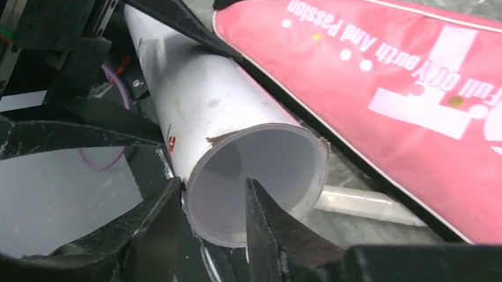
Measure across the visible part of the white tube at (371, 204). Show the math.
Actual span ≈ 2.6 cm
Endpoints: (370, 218), (374, 191)
Span in the image = sqrt((374 - 370)^2 + (218 - 191)^2) = 27 px
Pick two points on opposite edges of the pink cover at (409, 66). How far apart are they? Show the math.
Actual span ≈ 15.6 cm
Endpoints: (346, 141), (455, 13)
Span in the image = sqrt((455 - 346)^2 + (141 - 13)^2) = 168 px
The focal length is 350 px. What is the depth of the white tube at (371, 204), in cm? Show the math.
Depth = focal length * actual span / span in the image = 350 * 2.6 / 27 = 33.7 cm
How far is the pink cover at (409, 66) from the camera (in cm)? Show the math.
Depth = focal length * actual span / span in the image = 350 * 15.6 / 168 = 32.5 cm
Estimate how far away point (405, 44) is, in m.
0.33
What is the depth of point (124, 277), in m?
0.07
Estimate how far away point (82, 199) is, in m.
0.51
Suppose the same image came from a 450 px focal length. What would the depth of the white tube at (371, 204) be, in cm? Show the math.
Depth = focal length * actual span / span in the image = 450 * 2.6 / 27 = 43.3 cm
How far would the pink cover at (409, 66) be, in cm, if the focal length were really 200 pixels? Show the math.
Depth = focal length * actual span / span in the image = 200 * 15.6 / 168 = 18.6 cm
